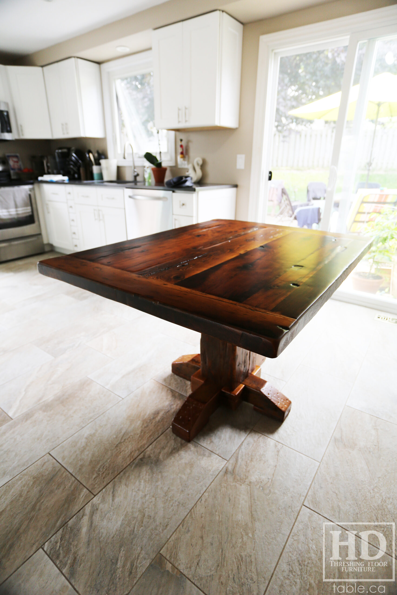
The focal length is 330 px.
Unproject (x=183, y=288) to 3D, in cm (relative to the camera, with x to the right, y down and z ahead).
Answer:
(-4, -3, 96)

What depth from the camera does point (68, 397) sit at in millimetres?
1658

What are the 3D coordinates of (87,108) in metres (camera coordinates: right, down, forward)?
(-1.31, -2.23, 3.87)

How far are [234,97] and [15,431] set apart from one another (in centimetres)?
299

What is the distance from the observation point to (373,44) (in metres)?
2.34

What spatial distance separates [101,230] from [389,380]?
10.0 feet

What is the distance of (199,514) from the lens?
1.10 m

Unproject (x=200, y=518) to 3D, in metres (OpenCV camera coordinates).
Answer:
(0.01, 0.73, 1.08)

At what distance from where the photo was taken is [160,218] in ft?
10.1

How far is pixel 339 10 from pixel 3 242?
3805mm

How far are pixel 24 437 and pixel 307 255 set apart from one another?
56.0 inches

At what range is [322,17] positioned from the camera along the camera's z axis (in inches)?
96.3

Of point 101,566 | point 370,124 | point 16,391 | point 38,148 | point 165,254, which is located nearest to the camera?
point 101,566

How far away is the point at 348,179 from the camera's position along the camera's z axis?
8.75ft

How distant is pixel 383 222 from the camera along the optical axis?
2637 mm

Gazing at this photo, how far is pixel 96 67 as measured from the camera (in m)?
3.87

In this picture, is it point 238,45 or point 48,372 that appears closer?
point 48,372

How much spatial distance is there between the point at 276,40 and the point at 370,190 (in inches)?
56.3

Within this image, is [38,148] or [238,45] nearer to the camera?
[238,45]

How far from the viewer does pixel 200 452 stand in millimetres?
1340

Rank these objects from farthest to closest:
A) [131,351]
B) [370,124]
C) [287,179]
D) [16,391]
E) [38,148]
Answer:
1. [38,148]
2. [287,179]
3. [370,124]
4. [131,351]
5. [16,391]

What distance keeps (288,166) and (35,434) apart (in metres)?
2.86

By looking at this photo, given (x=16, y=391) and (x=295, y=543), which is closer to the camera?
(x=295, y=543)
